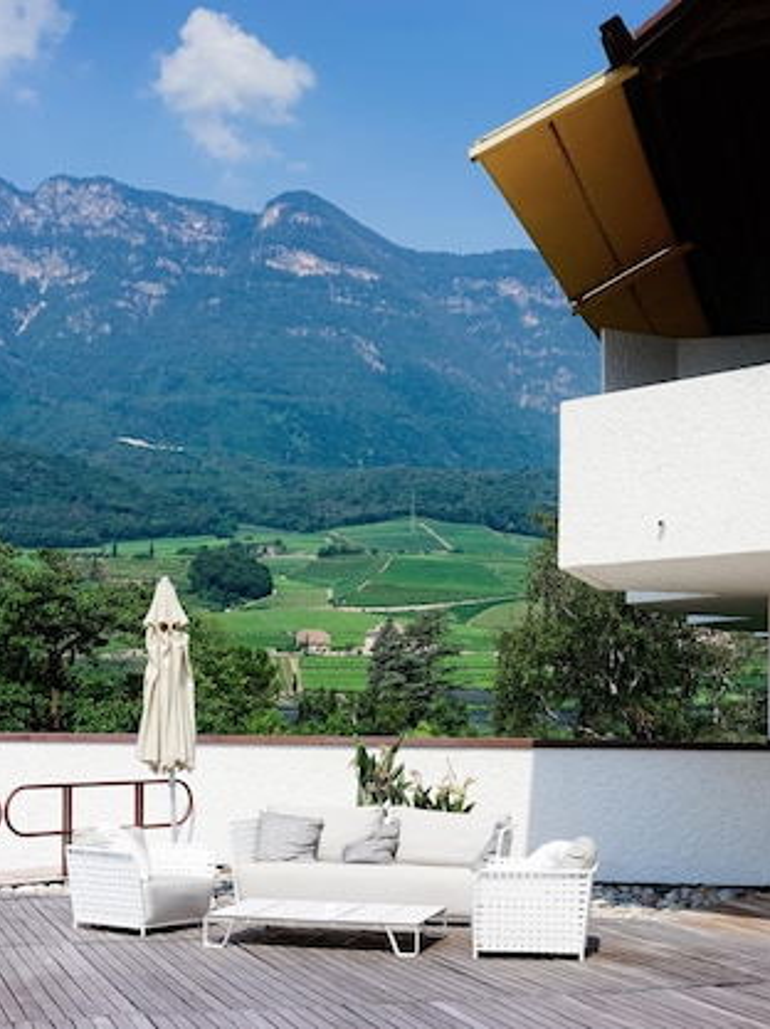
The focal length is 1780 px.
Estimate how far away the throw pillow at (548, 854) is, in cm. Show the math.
Edges: (526, 857), (568, 852)
Real span ≈ 29.7 cm
Apparent span = √((568 - 526)² + (857 - 852)²) = 42 px
Distance = focal length · real span / apparent span = 1780 · 29.7 / 42 = 1258.7 cm
